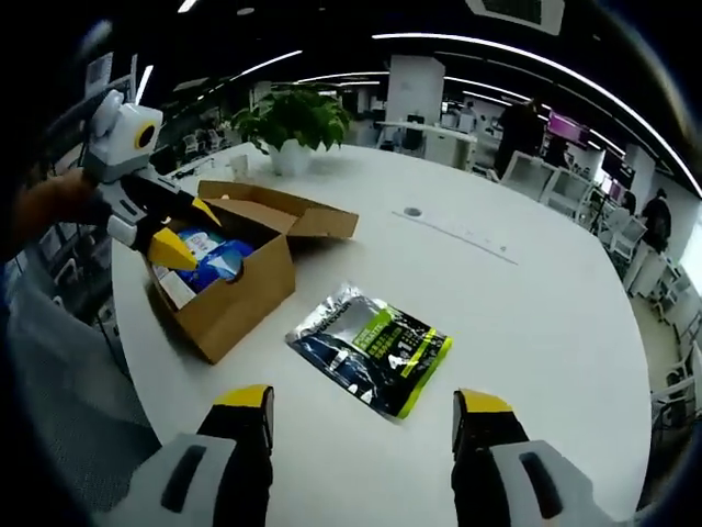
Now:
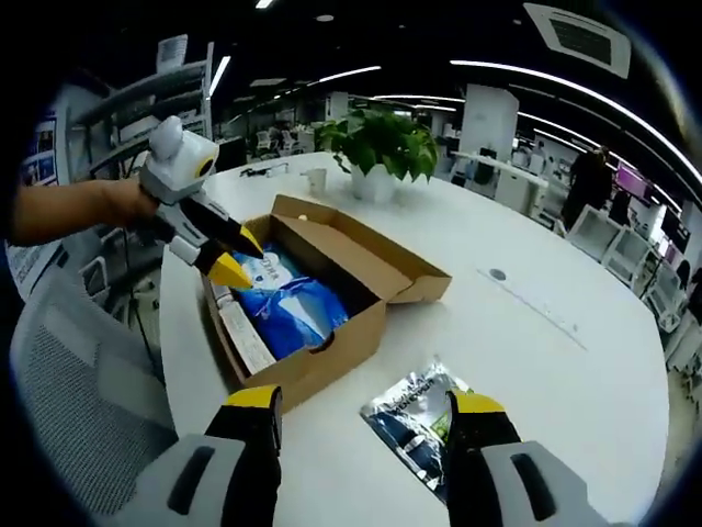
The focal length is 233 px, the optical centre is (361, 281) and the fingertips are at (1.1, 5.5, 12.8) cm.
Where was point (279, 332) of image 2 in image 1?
[205, 281]
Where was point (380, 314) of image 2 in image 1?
[284, 248]
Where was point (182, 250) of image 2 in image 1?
[119, 231]
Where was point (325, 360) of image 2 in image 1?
[242, 293]
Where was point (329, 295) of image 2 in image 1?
[246, 247]
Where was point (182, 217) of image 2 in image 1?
[121, 195]
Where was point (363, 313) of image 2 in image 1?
[267, 246]
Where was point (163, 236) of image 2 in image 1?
[103, 221]
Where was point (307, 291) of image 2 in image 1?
[228, 248]
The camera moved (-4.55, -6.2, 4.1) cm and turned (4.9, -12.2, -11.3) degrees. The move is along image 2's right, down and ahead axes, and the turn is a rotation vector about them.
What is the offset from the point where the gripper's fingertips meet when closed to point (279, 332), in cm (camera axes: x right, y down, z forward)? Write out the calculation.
In image 1: (205, 281)
Lens distortion: too large to triangulate
Estimated depth ≈ 23.8 cm
Right of the camera ≈ -8.9 cm
Down from the camera ≈ 5.5 cm
Offset = (right, down, depth) - fingertips = (-8.9, 5.5, 23.8) - (1.1, 5.5, 12.8) = (-10.0, 0.0, 11.0) cm
Between the fingers? no
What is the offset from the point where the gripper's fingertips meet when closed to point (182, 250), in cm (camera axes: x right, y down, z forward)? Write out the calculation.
In image 1: (119, 231)
Lens distortion: too large to triangulate
Estimated depth ≈ 17.5 cm
Right of the camera ≈ -17.3 cm
Down from the camera ≈ -3.0 cm
Offset = (right, down, depth) - fingertips = (-17.3, -3.0, 17.5) - (1.1, 5.5, 12.8) = (-18.4, -8.5, 4.7) cm
Between the fingers? no
